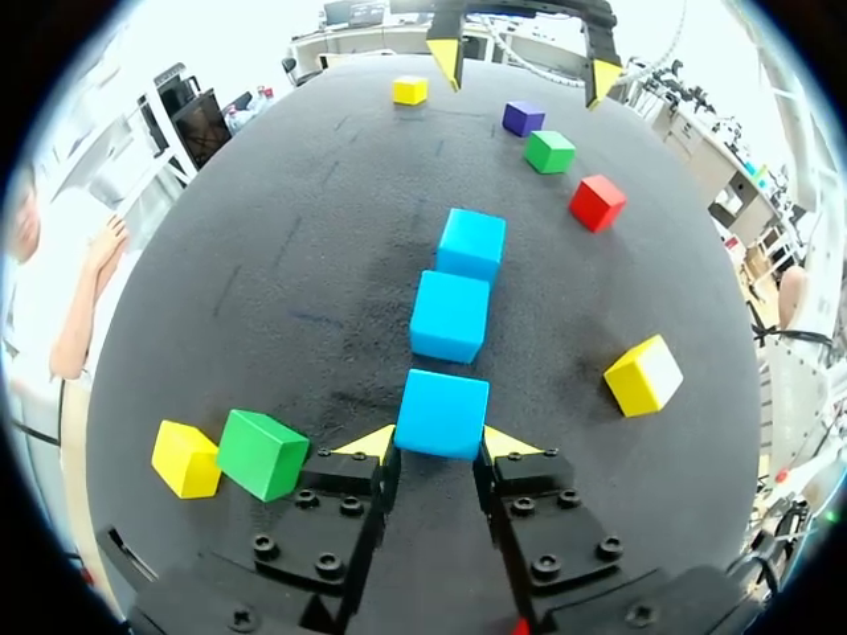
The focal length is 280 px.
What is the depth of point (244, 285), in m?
0.15
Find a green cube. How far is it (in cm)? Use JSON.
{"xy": [551, 152], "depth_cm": 18.3}
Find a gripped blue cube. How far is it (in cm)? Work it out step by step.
Location: (442, 409)
Endpoints: (401, 407), (483, 422)
Apparent size = sqrt((483 - 401)^2 + (422 - 407)^2) = 83 px
Physical size ≈ 2.9 cm
Distance from the camera = focal length * physical size / apparent size = 280 * 2.9 / 83 = 9.8 cm
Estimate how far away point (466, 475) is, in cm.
11.6
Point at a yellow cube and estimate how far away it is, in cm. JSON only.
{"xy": [645, 377], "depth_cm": 10.7}
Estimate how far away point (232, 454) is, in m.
0.09
